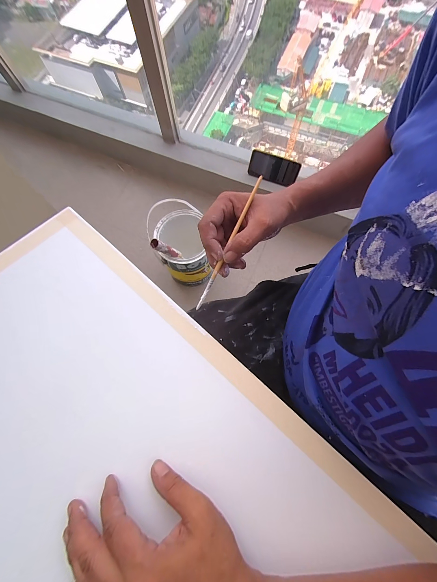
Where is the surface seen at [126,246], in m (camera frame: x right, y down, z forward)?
(-0.331, -0.158, 0.840)

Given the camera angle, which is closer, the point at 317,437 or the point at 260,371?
the point at 317,437

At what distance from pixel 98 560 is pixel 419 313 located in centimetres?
31.8

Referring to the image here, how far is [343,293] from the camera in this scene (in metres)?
0.236

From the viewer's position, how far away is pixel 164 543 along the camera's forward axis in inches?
7.78

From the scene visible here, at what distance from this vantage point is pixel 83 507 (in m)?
0.225

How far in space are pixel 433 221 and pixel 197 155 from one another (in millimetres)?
836

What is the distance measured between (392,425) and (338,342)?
3.20 inches

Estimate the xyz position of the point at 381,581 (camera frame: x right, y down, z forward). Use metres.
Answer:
(0.146, 0.259, 0.209)

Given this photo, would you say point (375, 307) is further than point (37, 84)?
No

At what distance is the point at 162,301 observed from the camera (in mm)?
316

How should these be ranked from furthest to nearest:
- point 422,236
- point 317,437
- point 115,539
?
1. point 317,437
2. point 115,539
3. point 422,236

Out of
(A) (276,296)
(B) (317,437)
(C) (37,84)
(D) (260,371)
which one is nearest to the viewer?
(B) (317,437)

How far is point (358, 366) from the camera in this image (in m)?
0.226

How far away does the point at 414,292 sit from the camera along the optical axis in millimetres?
169

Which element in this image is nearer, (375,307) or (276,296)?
(375,307)

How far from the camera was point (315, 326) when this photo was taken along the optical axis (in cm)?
26.9

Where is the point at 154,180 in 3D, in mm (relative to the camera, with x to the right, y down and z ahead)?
(-253, -441, 935)

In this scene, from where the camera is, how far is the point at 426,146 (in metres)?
0.164

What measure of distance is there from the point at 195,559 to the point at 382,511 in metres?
0.213

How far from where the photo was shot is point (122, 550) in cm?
18.9

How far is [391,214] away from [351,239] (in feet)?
0.132

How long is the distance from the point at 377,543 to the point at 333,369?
7.73 inches
